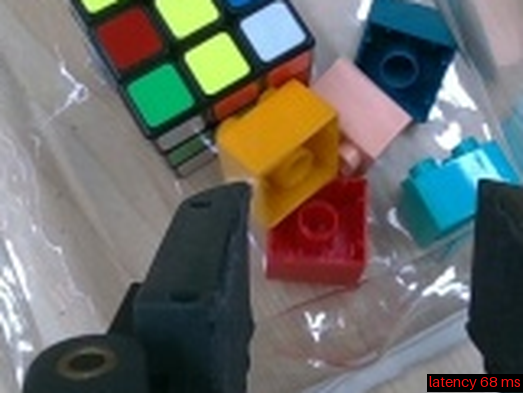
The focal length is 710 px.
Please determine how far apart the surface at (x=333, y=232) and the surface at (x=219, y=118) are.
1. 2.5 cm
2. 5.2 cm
2.
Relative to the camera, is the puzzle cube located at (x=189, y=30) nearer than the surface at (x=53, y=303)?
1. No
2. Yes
2.
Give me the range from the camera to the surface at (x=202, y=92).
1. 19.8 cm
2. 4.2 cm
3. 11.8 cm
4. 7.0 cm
1.
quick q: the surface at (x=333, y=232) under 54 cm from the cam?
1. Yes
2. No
1.
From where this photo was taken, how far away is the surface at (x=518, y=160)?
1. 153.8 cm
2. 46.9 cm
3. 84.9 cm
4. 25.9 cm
4.
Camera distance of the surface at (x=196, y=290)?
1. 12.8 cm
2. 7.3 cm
2.
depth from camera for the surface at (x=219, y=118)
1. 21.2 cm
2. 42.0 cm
1.
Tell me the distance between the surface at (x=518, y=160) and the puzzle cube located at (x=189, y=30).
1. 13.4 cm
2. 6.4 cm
1.
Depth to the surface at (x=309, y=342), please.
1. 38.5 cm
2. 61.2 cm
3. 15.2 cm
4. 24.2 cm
4.
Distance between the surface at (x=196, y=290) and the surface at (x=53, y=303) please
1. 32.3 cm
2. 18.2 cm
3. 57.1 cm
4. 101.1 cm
2.
